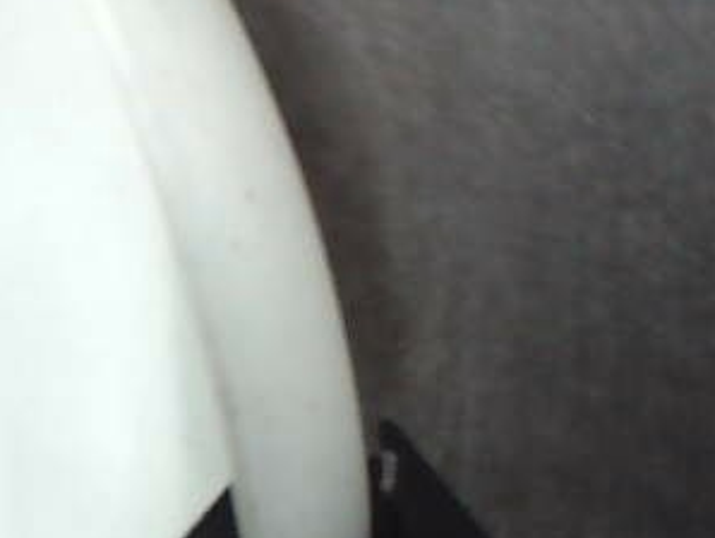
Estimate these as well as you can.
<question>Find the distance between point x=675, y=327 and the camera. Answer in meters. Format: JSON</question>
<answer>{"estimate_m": 0.151}</answer>
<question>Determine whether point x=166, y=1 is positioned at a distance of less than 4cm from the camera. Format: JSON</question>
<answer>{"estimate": false}</answer>
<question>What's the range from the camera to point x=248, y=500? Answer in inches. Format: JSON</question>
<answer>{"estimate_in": 3.3}</answer>
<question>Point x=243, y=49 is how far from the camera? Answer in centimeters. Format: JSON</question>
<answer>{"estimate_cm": 8.6}</answer>
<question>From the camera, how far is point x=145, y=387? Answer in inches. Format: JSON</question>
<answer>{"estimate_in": 6.4}</answer>
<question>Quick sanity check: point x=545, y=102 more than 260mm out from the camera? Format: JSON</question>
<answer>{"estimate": false}</answer>
